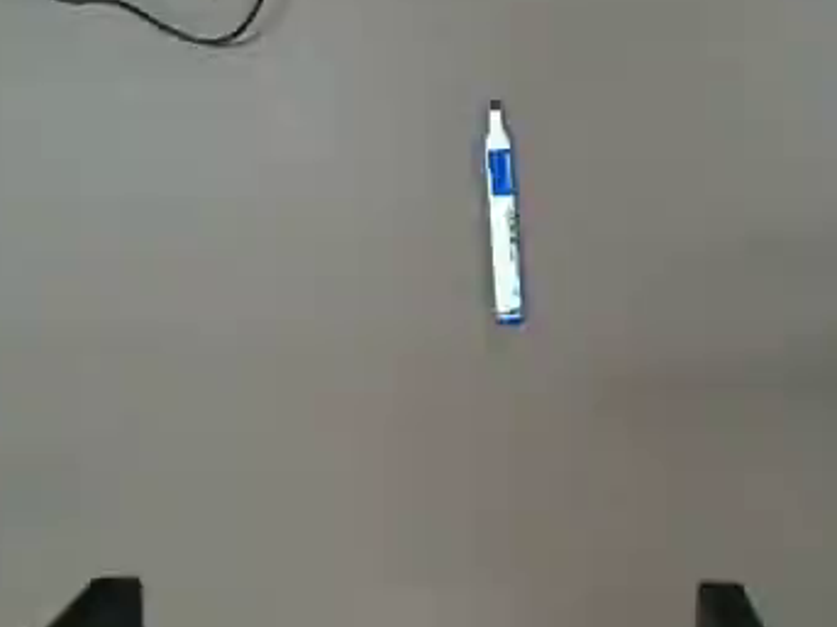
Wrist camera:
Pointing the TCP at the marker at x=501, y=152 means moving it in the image up.
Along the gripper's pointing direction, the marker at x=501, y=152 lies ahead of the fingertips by 436 mm.
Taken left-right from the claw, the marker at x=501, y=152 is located 17 mm to the right.
